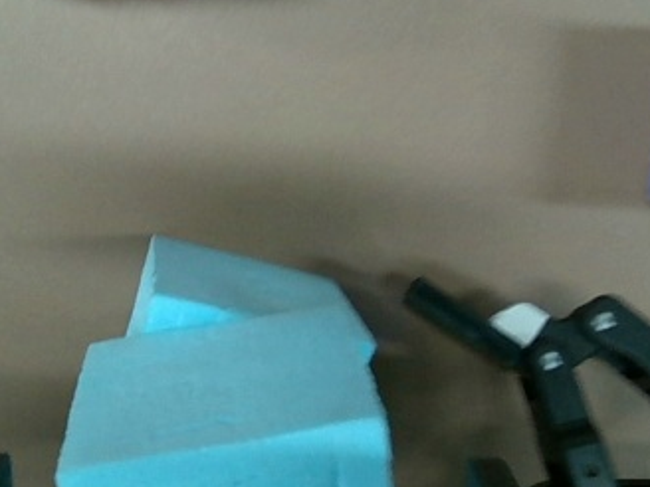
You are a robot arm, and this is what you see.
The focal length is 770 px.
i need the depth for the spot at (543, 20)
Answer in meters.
0.251 m.

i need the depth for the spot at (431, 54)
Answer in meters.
0.247 m.

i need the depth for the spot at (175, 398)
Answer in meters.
0.153 m.

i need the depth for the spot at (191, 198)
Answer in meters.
0.246 m.

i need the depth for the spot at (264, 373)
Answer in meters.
0.160 m.

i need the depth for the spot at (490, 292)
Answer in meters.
0.274 m.

